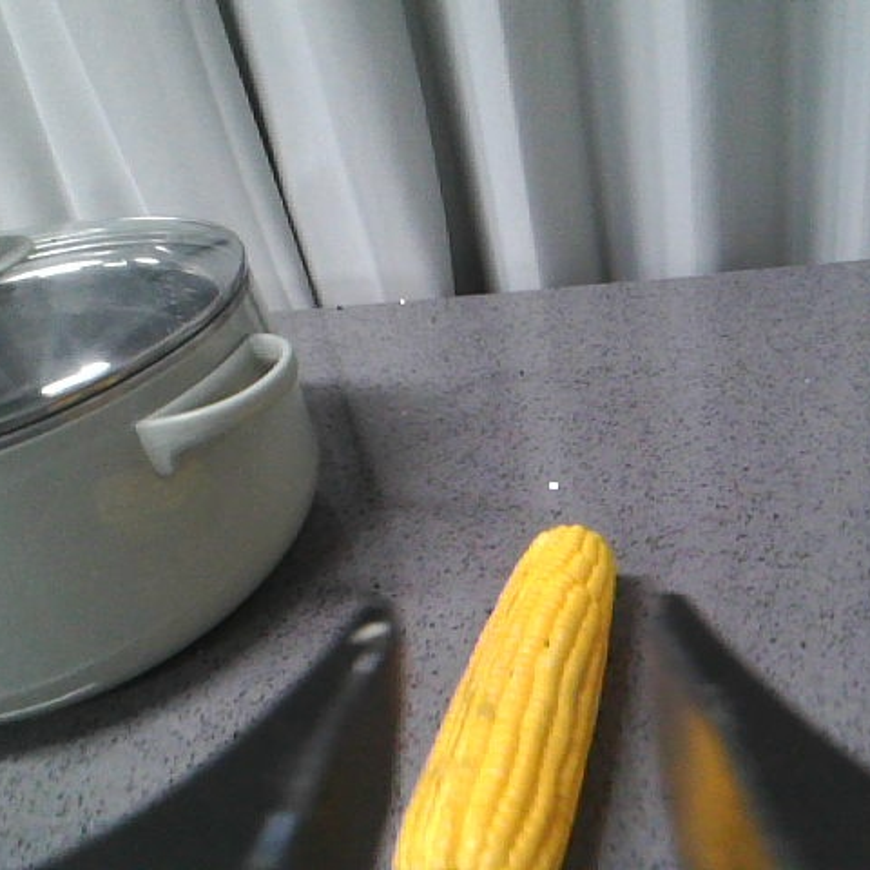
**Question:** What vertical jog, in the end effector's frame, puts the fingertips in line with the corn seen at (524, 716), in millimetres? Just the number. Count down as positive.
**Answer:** 120

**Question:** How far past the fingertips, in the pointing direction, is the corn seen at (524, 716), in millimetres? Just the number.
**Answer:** 135

